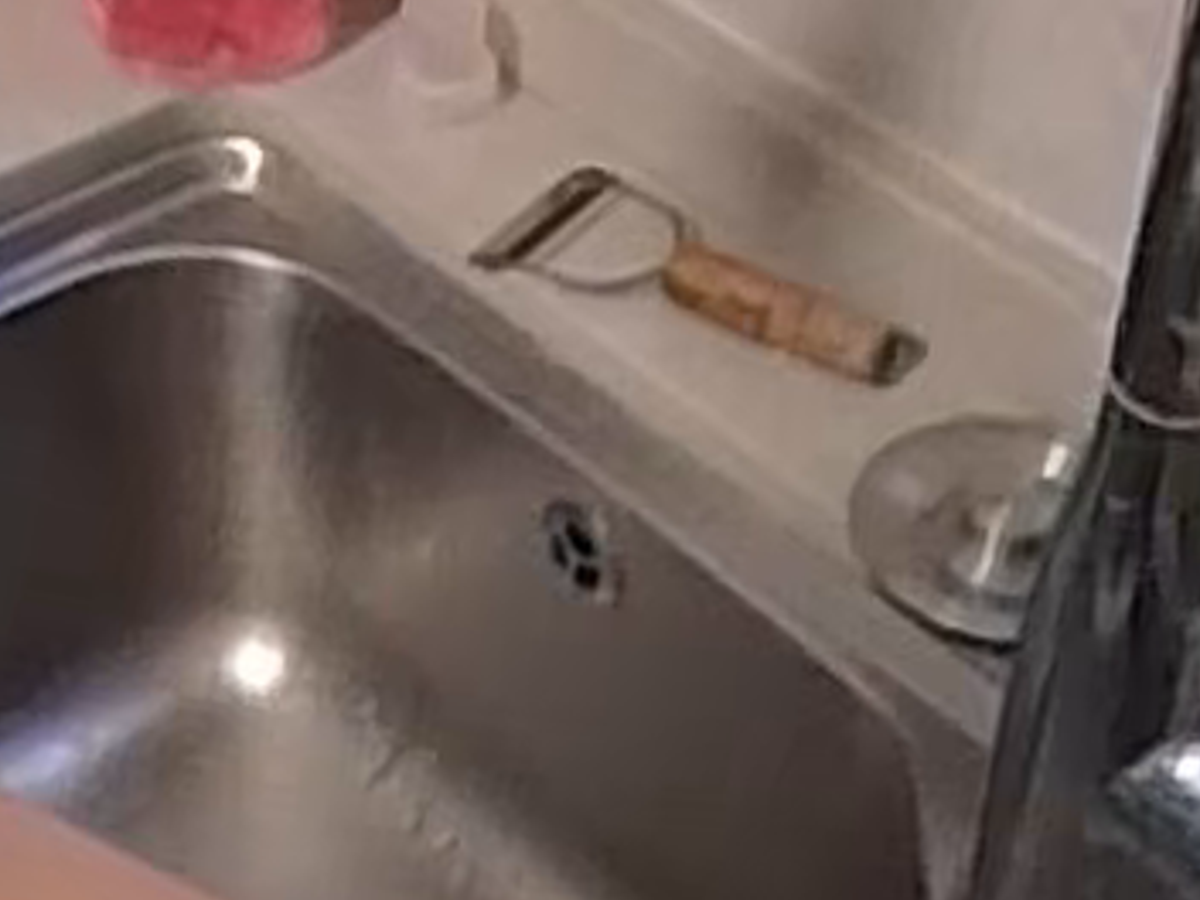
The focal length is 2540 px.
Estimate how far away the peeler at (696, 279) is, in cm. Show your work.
Opposite edges: (484, 236), (919, 365)
Actual size ≈ 13.7 cm
Apparent size = √((919 - 484)² + (365 - 236)²) = 454 px
Depth = focal length · actual size / apparent size = 2540 · 13.7 / 454 = 76.6 cm
